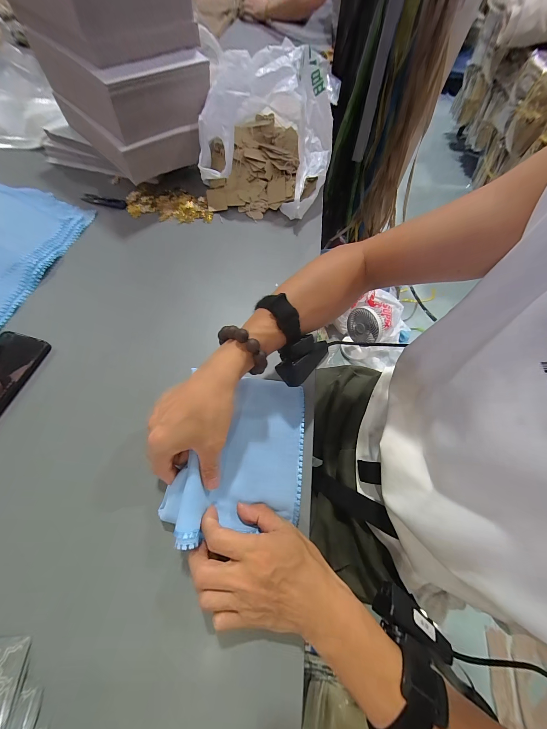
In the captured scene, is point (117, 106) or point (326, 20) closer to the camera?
point (117, 106)

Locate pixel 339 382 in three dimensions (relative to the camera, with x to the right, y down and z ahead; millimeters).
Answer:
(132, 35, 513)

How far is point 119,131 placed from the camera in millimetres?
443

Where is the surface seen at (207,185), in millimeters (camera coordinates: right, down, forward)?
(-146, -395, 568)

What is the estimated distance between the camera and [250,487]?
30.0cm

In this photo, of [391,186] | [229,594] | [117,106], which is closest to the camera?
[229,594]

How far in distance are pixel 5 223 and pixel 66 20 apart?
0.31 metres

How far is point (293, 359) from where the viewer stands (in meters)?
0.29

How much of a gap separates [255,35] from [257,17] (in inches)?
2.06

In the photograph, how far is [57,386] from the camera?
0.39 meters

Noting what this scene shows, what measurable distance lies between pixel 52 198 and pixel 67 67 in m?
0.21

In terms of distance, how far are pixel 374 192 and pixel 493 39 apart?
1.63 meters

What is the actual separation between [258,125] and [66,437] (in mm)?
722

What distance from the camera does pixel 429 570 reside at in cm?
31.6

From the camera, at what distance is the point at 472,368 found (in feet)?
0.84

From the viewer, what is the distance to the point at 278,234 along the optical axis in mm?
524

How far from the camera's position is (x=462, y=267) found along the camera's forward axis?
0.825ft

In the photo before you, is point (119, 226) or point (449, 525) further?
point (119, 226)

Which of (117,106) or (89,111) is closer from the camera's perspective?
(117,106)

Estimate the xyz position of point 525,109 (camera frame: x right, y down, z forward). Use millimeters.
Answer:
(1226, -1240, 1250)

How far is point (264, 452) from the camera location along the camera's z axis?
0.31 meters

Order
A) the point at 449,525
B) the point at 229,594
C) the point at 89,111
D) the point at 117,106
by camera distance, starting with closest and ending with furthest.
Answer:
the point at 229,594
the point at 449,525
the point at 117,106
the point at 89,111

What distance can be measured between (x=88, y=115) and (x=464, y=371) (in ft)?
2.50
